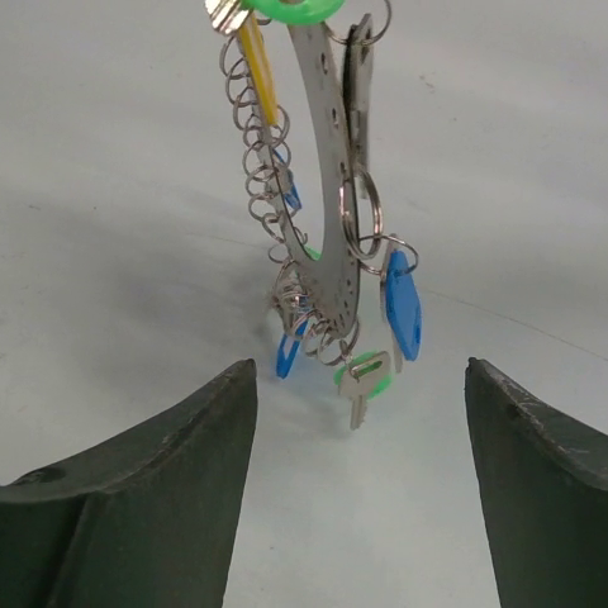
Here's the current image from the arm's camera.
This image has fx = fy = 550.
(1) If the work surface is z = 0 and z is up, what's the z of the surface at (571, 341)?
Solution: 0.0 cm
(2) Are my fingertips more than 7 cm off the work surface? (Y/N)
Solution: Y
